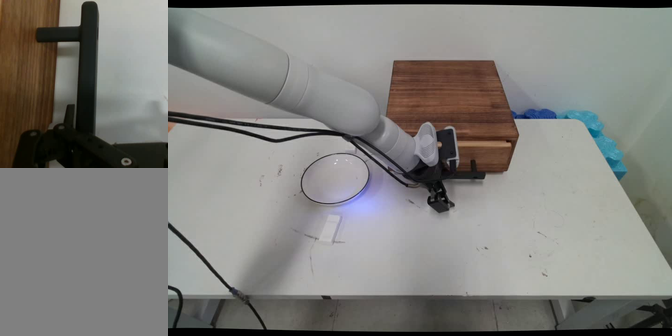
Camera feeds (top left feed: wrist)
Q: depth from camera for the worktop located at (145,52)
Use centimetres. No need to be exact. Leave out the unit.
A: 23
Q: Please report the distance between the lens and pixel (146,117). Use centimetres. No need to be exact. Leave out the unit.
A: 21
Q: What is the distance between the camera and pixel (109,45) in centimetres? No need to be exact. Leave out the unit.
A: 24
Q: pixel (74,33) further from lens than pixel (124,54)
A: No.
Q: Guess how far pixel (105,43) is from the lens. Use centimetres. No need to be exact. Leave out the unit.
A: 24
